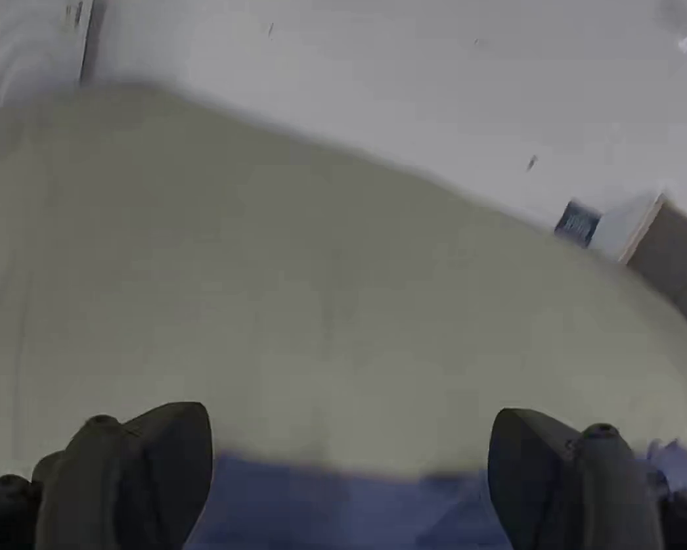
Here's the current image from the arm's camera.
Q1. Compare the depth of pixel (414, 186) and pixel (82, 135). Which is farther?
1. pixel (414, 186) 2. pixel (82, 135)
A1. 1

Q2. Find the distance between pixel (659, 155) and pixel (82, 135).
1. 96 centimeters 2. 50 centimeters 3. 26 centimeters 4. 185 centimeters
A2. 4

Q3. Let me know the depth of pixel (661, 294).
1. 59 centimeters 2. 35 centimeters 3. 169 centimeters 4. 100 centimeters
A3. 4

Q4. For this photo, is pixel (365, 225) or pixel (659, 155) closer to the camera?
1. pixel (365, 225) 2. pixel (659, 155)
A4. 1

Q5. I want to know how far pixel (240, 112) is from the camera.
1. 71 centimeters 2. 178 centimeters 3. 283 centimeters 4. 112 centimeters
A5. 4

